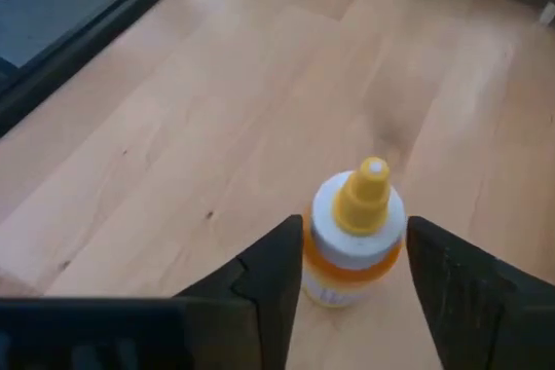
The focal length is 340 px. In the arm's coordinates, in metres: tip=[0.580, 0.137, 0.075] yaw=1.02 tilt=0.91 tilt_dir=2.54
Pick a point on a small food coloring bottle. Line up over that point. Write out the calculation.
Small food coloring bottle: pixel (353, 242)
Spot straight below the gripper: (354, 240)
Error right in the image ≈ -0.002 m
Error up in the image ≈ -0.004 m
Image right, in the arm's axes = (cos(yaw), sin(yaw)) = (cos(1.02), sin(1.02)) = (0.523, 0.852)
Image up, in the arm's axes = (-sin(yaw), cos(yaw)) = (-0.852, 0.523)
Move = error right × image right + error up × image up = -0.002 × (0.523, 0.852) + (-0.004) × (-0.852, 0.523) = (0.002, -0.004) m
Target = tip + move = (0.580, 0.137) + (0.002, -0.004) = (0.582, 0.133) m
Distance to move = √(0.002² + (-0.004)²) = 0.004 m
Lined up to begin with (within 0.02 m)? 0.004 < 0.02, so yes
